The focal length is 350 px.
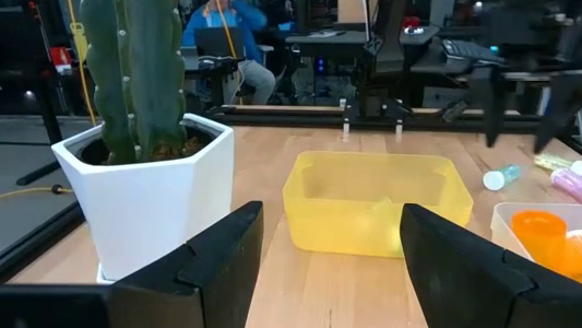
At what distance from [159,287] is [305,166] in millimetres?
401

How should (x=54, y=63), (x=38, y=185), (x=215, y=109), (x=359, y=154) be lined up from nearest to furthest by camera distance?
(x=359, y=154) < (x=215, y=109) < (x=54, y=63) < (x=38, y=185)

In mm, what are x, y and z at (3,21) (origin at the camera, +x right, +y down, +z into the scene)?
(-1593, -792, 1979)

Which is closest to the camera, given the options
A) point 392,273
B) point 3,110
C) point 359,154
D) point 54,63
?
point 392,273

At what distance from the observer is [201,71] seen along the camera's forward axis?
6.502ft

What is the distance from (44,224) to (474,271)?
0.467 meters

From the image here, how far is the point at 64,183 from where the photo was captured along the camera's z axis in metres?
2.482

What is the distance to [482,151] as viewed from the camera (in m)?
0.614

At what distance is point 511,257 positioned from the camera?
0.223 feet

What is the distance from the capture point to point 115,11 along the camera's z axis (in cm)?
23.5

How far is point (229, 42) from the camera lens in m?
2.360

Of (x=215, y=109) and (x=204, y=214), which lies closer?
(x=204, y=214)

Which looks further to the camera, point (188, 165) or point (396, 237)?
point (396, 237)

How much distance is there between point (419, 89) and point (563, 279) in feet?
3.723

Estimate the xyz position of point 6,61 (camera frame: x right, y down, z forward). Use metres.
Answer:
(-1.676, -0.601, 2.099)

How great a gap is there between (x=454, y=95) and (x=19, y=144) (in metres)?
3.638

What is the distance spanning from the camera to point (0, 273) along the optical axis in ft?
1.124

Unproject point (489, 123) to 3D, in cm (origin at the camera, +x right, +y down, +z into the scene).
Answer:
(21.7, -4.5, 37.8)

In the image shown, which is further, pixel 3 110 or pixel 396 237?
pixel 3 110

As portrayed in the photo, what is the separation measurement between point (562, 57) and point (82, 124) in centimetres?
383.3

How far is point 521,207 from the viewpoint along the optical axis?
1.052ft

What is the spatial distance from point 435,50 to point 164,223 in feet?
4.005

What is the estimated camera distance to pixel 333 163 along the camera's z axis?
1.527 ft
